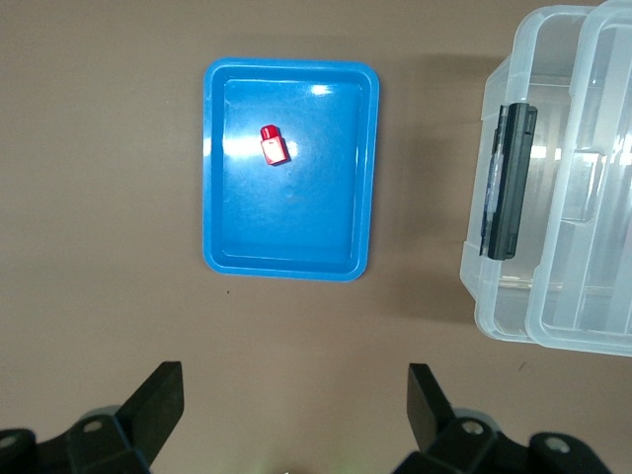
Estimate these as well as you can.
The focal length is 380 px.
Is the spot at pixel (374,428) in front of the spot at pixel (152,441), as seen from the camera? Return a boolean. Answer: false
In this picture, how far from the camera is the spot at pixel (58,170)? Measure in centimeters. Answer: approx. 63.6 centimeters
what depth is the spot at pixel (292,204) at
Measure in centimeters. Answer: approx. 62.5 centimeters
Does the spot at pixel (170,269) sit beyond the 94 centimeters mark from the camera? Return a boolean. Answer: false
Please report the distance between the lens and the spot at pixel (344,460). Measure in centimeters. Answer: approx. 70.2 centimeters
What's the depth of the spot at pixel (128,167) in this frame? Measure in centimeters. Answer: approx. 63.0 centimeters
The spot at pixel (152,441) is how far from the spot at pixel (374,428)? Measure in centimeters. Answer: approx. 64.3 centimeters
